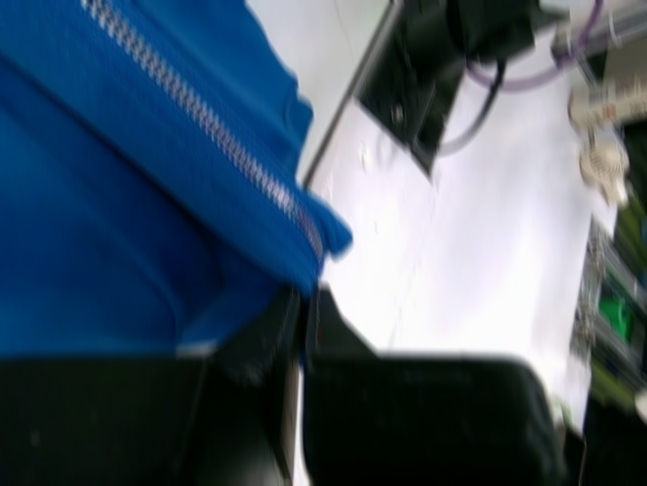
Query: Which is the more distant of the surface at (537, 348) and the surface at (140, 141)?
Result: surface at (537, 348)
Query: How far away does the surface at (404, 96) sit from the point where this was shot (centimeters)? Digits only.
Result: 39.3
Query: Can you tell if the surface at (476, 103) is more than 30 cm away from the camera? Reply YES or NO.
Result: YES
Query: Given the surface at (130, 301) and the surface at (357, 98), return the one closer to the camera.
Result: surface at (130, 301)
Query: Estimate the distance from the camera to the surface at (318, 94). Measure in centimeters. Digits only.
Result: 34.3
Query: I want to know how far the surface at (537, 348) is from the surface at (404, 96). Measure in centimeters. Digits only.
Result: 38.5
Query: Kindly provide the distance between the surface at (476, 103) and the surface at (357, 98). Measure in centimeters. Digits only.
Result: 20.5
